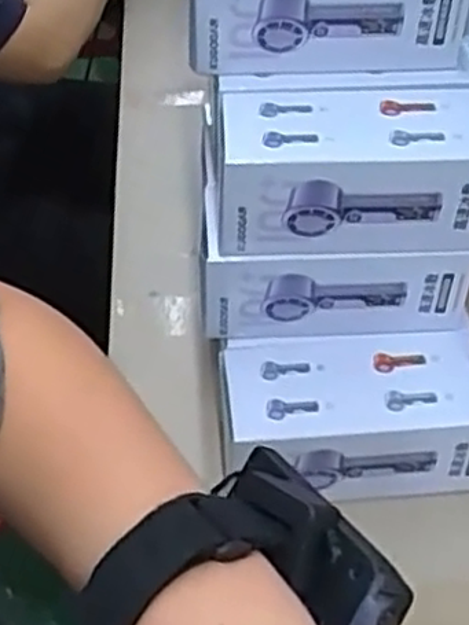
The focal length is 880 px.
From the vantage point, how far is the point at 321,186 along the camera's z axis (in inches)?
19.04

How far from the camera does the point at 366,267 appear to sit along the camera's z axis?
0.533m

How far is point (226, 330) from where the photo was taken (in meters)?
0.563

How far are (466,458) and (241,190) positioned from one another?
0.716 ft

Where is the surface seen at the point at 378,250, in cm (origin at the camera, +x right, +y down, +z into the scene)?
(8.6, -3.7, 52.3)

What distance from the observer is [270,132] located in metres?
0.486

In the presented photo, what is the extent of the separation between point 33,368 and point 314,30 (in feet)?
0.965

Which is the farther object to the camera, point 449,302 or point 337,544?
point 449,302

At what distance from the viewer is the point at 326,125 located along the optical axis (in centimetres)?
49.6

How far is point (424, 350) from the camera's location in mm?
567

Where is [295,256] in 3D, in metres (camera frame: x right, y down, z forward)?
(0.036, -0.034, 0.524)

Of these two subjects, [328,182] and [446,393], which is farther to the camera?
[446,393]

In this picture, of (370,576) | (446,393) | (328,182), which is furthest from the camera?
(446,393)

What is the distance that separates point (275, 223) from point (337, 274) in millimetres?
58

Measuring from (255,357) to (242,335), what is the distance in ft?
0.055

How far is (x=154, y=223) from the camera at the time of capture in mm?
946

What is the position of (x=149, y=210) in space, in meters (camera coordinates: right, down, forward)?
(-0.092, -0.110, 0.940)

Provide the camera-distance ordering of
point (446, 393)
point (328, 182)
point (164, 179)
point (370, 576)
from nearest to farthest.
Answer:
1. point (370, 576)
2. point (328, 182)
3. point (446, 393)
4. point (164, 179)

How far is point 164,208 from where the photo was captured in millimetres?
936

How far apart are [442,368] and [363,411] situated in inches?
2.50

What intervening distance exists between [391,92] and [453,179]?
0.252ft

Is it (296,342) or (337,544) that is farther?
(296,342)

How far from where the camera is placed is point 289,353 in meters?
0.566
